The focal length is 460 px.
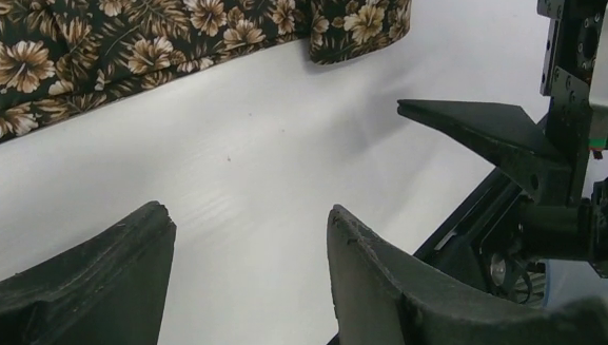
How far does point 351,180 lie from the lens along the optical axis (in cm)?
32.6

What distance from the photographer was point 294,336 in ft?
0.910

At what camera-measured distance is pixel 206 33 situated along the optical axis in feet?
0.775

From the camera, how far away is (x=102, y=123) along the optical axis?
0.205 m

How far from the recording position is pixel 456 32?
0.455m

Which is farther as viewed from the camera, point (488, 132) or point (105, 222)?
point (488, 132)

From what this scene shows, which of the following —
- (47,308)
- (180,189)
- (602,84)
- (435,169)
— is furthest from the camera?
(435,169)

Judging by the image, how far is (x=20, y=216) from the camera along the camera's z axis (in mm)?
178

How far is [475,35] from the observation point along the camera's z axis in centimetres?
48.3

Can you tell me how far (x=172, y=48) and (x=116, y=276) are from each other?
15.5 cm

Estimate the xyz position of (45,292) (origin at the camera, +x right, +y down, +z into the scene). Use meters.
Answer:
(-0.043, 0.020, 0.073)

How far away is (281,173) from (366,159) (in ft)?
0.275

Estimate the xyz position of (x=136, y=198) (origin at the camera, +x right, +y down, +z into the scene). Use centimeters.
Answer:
(-8.1, 1.3, 21.4)

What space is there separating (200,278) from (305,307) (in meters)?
0.079

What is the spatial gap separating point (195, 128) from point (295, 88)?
0.082 meters

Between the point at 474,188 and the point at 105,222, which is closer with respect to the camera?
the point at 105,222

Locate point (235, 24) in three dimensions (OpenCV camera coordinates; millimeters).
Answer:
(-39, -83, 252)

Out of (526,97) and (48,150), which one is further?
(526,97)

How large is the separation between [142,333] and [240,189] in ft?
0.486

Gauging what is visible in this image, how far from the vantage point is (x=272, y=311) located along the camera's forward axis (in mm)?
267

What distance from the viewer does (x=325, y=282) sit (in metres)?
0.300

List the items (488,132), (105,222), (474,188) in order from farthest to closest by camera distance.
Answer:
(474,188) → (488,132) → (105,222)

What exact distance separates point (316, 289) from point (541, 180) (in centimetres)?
14.2
